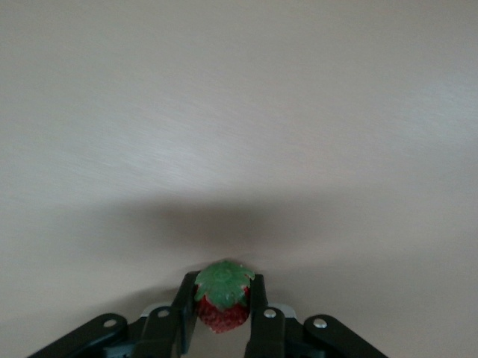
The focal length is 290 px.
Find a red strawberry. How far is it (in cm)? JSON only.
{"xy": [222, 283], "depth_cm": 13.9}
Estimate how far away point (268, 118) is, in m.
0.168
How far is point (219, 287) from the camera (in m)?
0.137
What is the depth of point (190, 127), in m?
0.161
